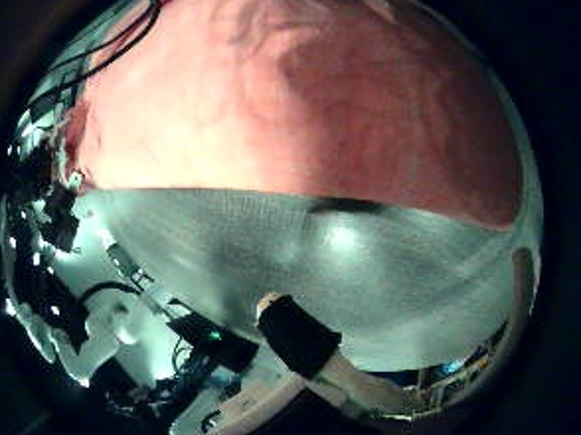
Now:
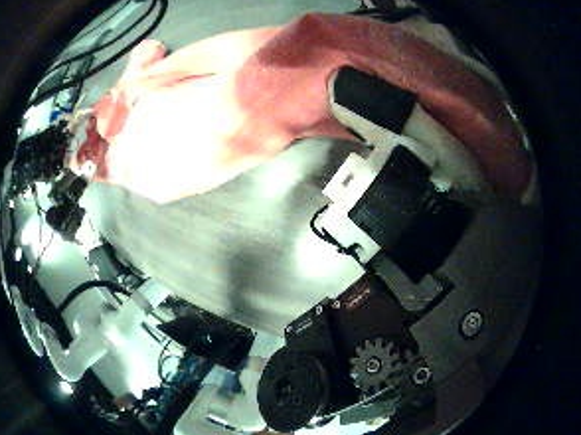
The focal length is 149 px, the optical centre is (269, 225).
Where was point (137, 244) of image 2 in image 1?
[137, 248]
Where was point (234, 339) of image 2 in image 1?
[241, 340]
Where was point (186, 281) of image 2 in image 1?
[180, 290]
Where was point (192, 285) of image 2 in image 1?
[186, 295]
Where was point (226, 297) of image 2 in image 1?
[219, 313]
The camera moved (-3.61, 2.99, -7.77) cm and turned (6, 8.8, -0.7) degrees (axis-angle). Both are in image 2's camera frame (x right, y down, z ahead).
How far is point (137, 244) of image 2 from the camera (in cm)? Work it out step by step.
Match in image 1: (137, 248)
Lens distortion: too large to triangulate
Estimated depth ~ 30.5 cm
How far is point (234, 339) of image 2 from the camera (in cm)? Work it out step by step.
Match in image 1: (241, 340)
Lens distortion: too large to triangulate
Estimated depth ~ 44.8 cm
